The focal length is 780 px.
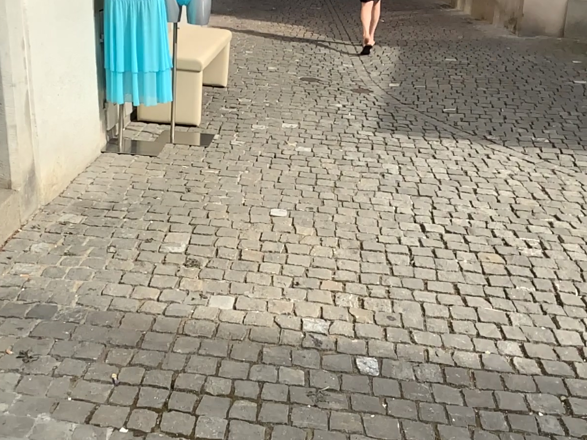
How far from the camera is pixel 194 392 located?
2.46 m

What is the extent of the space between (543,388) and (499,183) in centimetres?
222

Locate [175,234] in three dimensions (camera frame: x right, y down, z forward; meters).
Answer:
(-0.54, 0.07, 3.60)

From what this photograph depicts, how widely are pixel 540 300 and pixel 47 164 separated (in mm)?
2334

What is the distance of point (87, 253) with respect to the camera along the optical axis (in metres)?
3.32

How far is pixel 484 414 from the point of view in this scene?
8.24 feet

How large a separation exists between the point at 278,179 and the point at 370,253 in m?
1.05

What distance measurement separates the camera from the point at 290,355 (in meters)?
2.72

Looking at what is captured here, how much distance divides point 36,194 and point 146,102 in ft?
3.89

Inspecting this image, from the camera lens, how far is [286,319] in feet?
9.71

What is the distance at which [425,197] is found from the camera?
4.36 m

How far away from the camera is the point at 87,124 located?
4320 mm

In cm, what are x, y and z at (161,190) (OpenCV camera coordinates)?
(-70, -16, 411)

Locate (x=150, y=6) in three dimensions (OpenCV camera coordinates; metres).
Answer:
(-0.82, -1.22, 4.40)

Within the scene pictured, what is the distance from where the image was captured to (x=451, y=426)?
2450 millimetres

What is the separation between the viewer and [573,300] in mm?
3309

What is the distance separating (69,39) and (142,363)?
207 cm
